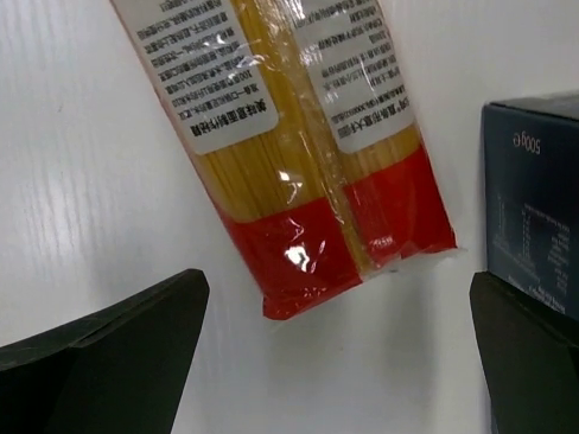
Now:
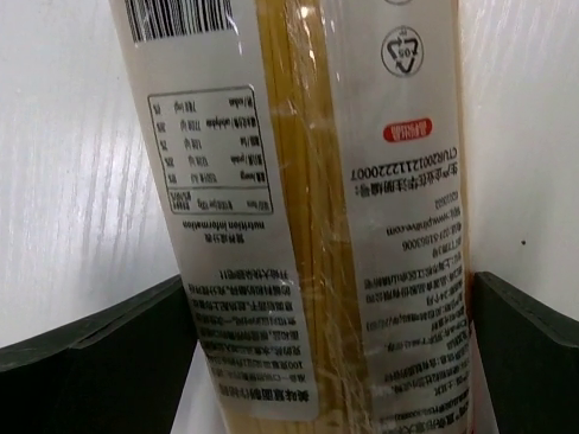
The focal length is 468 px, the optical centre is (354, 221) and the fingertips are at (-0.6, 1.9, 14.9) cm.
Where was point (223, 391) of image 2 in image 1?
[196, 132]
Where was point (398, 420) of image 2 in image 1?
[347, 117]
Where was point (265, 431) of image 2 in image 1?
[240, 156]
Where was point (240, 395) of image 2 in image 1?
[210, 127]
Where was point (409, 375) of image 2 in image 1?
[343, 69]
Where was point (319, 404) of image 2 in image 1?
[277, 112]
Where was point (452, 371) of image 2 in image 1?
[381, 64]
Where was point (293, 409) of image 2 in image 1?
[257, 122]
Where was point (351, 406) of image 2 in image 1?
[306, 110]
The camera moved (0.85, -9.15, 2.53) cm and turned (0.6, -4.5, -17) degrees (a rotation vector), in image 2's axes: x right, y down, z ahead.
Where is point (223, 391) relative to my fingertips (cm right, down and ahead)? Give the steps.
In image 1: (196, 132)
Lens distortion: small
Corrected for the turn = (196, 132) rotated by (-0.6, 4.5, 17) degrees = (267, 103)
Disparity in y = 103 - 391 = -288 px
Pixels from centre = 103 - 221 = -118 px
Depth = (focal length · move down - pixels from centre · move ahead) / disparity = (468 · (-9.15) - (-118) · 2.53) / (-288) = (-4282.2 - (-298.54)) / (-288) = -3983.66 / (-288) = 13.8 cm
Right of the camera = (x - centre x) · depth / focal length = (223 - 354) · 13.8 / 468 = -3.9 cm
Down from the camera = (y - centre y) · depth / focal length = (391 - 221) · 13.8 / 468 = 5.0 cm
From the fingertips = (right, down, depth) - fingertips = (-3.9, 5.0, 13.8) - (-0.6, 1.9, 14.9) = (-3.3, 3.1, -1.1) cm
Is that point where the fingertips would close? maybe
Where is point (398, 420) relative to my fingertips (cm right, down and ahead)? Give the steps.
In image 1: (347, 117)
Lens distortion: small
Corrected for the turn = (347, 117) rotated by (-0.6, 4.5, 17) degrees = (413, 130)
Disparity in y = 130 - 420 = -290 px
Pixels from centre = 130 - 221 = -91 px
Depth = (focal length · move down - pixels from centre · move ahead) / disparity = (468 · (-9.15) - (-91) · 2.53) / (-290) = (-4282.2 - (-230.23)) / (-290) = -4051.97 / (-290) = 14.0 cm
Right of the camera = (x - centre x) · depth / focal length = (398 - 354) · 14.0 / 468 = 1.3 cm
Down from the camera = (y - centre y) · depth / focal length = (420 - 221) · 14.0 / 468 = 6.0 cm
From the fingertips = (right, down, depth) - fingertips = (1.3, 6.0, 14.0) - (-0.6, 1.9, 14.9) = (1.9, 4.1, -0.9) cm
Is that point where the fingertips would close? no
